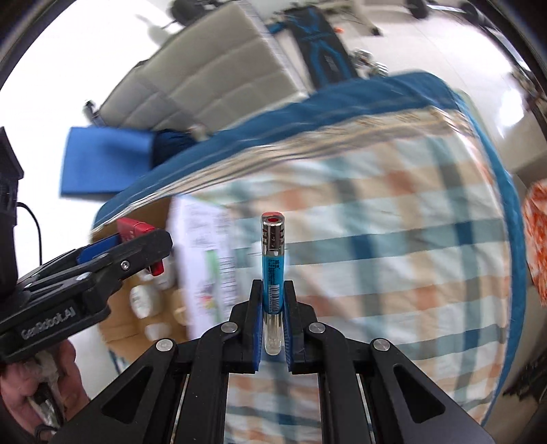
The blue lighter at pixel (272, 270) vs point (374, 133), which is nearer the lens? -> It's the blue lighter at pixel (272, 270).
At what distance from the camera does point (377, 261) appear, in millimetres? A rough figure will do. -> Approximately 237 millimetres.
Please report the distance between the lens and point (306, 351). In millimetres, please. A rough figure will do. -> Depth: 67 millimetres.
What's the length of the vector from the blue lighter at pixel (272, 270) to point (351, 81), in millimetres? A rough figure will do. -> I'd say 326 millimetres.
Camera distance of point (405, 213), in millimetres? A rough figure will do. -> 224 millimetres or so.
Checking: how far is point (351, 81) from my camera right now, in millimetres? A rough figure will do. -> Estimated at 253 millimetres.
Roughly how far is point (281, 367) from point (132, 170) in the actual scene, in millimetres? A rough figure will do. -> Approximately 892 millimetres.
quick q: point (132, 170) under 2000 millimetres from the cam? -> Yes.
